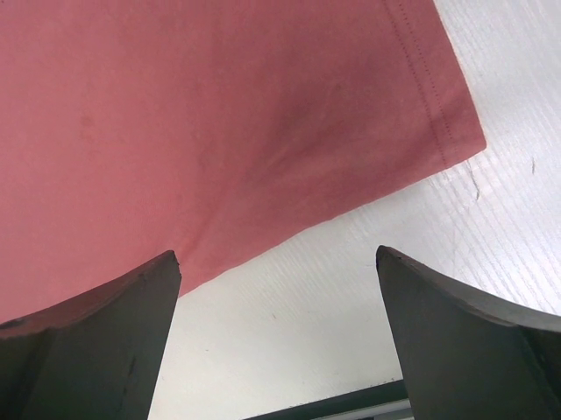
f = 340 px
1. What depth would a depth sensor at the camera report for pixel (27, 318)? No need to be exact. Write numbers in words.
eight centimetres
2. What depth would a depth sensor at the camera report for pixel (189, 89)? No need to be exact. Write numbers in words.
twenty-one centimetres
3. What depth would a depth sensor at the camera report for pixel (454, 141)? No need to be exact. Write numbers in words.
eighteen centimetres
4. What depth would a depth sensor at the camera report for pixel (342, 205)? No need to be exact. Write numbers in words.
twenty-one centimetres
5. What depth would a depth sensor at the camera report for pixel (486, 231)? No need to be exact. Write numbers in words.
twenty centimetres
